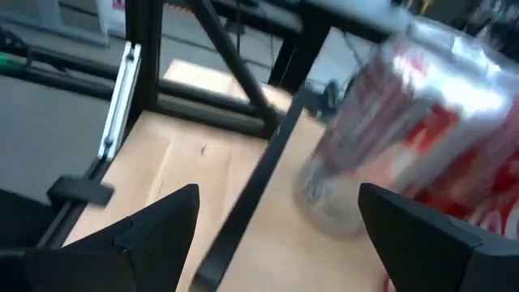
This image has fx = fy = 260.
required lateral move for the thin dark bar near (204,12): left
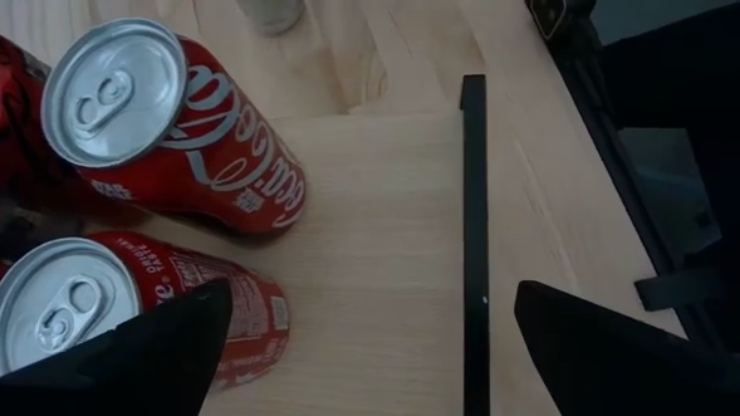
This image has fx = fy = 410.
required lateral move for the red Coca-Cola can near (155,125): left
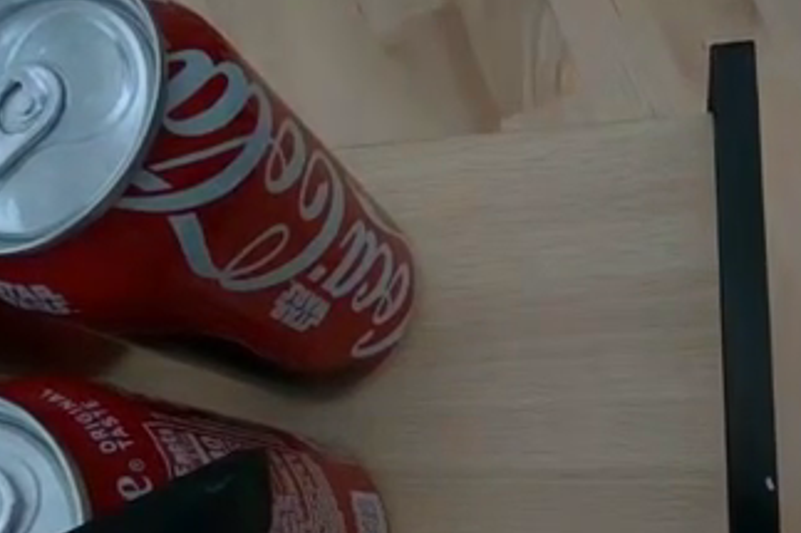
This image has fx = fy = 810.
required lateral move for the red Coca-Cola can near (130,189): left
